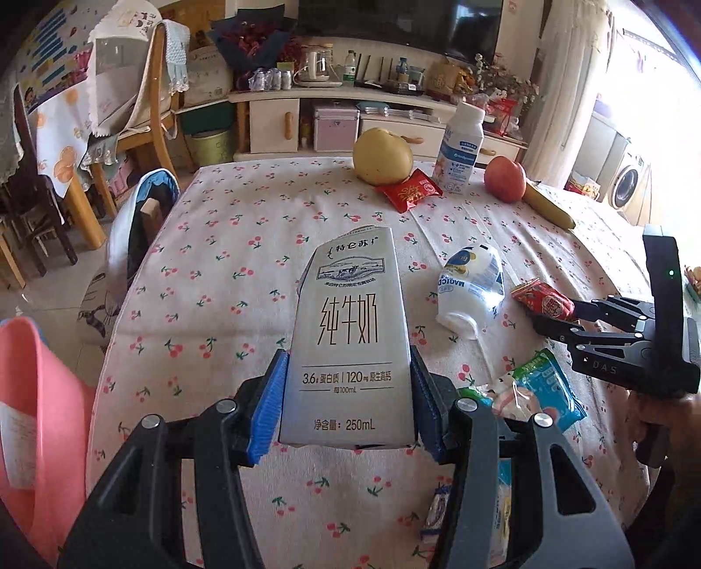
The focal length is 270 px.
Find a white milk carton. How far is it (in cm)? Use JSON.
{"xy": [348, 333], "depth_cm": 11.5}
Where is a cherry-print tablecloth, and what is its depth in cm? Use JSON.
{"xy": [246, 245], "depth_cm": 24.2}
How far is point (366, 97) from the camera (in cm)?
107.4
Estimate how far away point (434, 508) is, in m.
0.105
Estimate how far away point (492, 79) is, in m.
1.137
